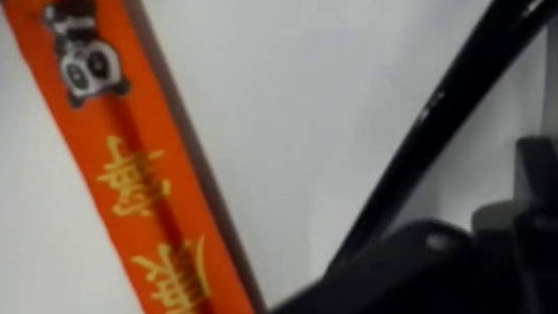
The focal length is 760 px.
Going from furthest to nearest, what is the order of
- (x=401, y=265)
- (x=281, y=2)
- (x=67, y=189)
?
(x=67, y=189) > (x=281, y=2) > (x=401, y=265)

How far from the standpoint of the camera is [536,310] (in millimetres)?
94

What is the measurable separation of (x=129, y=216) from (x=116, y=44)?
40 millimetres

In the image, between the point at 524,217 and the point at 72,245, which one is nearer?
the point at 524,217

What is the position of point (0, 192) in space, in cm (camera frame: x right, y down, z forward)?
(-6.5, 0.8, 19.8)

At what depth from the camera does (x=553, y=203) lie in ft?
0.426

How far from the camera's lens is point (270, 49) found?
174mm

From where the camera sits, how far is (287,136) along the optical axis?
18.0 cm

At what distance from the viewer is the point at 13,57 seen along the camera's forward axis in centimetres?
18.7

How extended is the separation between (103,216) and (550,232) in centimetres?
11.0

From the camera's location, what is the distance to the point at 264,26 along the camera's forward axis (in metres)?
0.173

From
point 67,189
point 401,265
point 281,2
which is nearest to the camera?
point 401,265

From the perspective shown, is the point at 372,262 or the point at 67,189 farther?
the point at 67,189

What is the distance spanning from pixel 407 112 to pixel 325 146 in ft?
0.069

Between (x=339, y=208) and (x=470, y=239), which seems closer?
(x=470, y=239)

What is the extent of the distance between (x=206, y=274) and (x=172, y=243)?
0.038 ft

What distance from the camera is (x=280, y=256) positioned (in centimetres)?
18.9

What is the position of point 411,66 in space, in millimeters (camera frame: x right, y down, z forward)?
(30, -20, 168)

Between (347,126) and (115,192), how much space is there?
0.183 ft

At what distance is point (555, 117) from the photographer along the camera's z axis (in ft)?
0.522

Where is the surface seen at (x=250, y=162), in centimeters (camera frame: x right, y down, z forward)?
(-0.6, 0.1, 18.4)

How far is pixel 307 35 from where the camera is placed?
0.171 m

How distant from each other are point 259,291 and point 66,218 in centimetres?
4.9
